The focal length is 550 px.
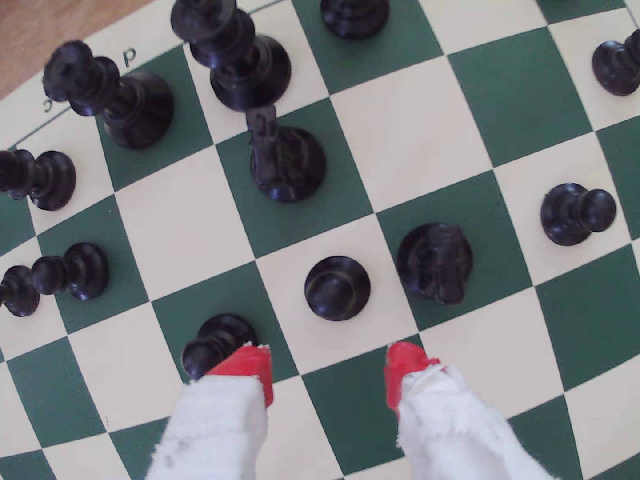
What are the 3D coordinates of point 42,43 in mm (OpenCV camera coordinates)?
(-109, -77, 172)

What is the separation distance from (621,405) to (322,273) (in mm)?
111

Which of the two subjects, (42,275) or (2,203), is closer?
(42,275)

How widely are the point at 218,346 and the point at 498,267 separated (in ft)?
0.273

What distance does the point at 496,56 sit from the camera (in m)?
0.154

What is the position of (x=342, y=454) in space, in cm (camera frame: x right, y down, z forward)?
(0.6, 6.7, 16.1)

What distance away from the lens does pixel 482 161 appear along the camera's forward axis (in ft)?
0.509

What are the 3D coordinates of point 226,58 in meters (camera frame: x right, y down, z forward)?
(-0.023, -0.045, 0.127)

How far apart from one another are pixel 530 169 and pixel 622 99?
0.044 m

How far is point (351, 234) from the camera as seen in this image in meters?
0.160

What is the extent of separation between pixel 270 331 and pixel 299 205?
3.8 cm

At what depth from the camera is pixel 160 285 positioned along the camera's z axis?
0.166 meters

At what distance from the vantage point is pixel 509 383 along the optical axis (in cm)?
15.5

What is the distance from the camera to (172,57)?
6.49 inches

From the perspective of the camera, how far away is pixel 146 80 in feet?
0.519

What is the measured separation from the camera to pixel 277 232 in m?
0.162

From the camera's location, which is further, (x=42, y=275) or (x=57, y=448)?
(x=57, y=448)

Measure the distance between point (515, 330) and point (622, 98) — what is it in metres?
0.085

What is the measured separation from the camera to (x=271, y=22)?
0.161 m
